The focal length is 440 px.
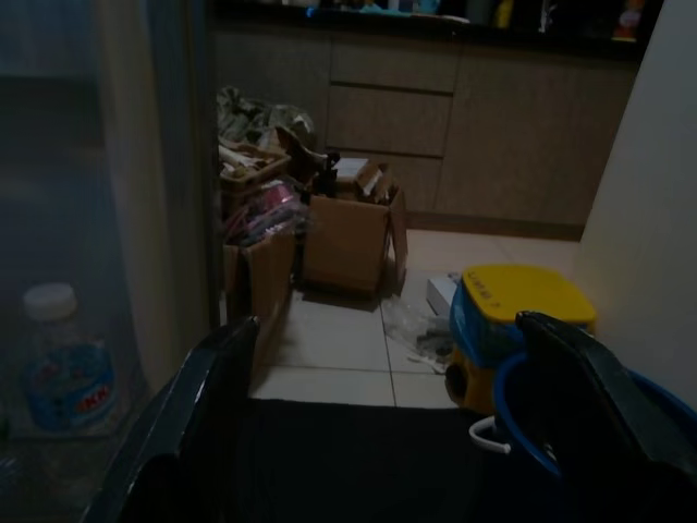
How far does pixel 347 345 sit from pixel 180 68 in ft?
2.615

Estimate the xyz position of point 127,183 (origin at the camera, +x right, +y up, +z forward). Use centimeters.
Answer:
(-14.5, 5.2, 29.3)

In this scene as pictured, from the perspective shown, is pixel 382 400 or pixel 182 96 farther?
pixel 382 400

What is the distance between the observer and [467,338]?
849mm

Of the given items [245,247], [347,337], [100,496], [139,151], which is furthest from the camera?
[347,337]

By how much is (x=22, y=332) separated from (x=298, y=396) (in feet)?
2.098

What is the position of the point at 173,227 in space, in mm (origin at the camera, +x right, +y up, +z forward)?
(-129, 26, 330)

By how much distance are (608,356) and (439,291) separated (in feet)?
3.453

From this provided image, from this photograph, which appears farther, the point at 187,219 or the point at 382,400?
the point at 382,400

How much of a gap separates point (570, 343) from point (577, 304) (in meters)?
0.822

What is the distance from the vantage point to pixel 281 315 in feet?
3.574

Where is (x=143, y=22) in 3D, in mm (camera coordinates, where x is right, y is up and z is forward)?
(-124, 146, 268)

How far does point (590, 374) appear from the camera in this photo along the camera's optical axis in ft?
0.256

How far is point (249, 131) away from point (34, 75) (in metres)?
1.068

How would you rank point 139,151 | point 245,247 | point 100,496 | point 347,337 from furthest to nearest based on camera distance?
point 347,337, point 245,247, point 139,151, point 100,496

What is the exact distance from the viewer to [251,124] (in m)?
1.275

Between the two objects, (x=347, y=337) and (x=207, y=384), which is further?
(x=347, y=337)

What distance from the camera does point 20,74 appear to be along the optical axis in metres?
0.225

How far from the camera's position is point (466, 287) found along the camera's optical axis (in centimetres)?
86.1

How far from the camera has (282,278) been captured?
973 mm

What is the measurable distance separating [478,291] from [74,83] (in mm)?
738

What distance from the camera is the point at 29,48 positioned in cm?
21.9

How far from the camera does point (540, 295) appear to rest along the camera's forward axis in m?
0.829
